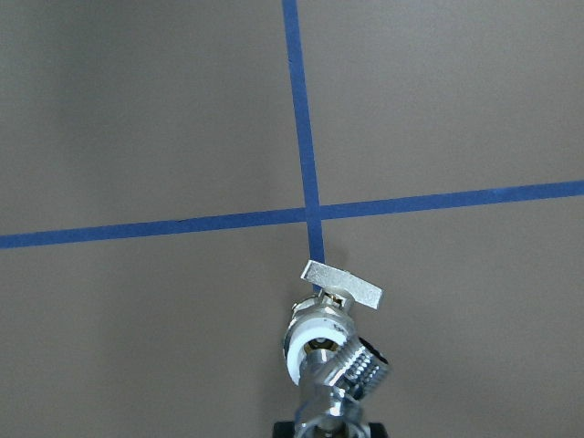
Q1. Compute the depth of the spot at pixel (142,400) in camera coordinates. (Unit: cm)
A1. approx. 30.6 cm

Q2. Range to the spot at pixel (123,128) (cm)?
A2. approx. 30.2 cm

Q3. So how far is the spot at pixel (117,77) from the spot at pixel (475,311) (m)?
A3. approx. 0.301 m

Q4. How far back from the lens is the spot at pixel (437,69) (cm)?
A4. approx. 28.5 cm

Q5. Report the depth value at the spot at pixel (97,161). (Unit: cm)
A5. approx. 30.4 cm

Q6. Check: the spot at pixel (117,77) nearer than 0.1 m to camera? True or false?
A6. false

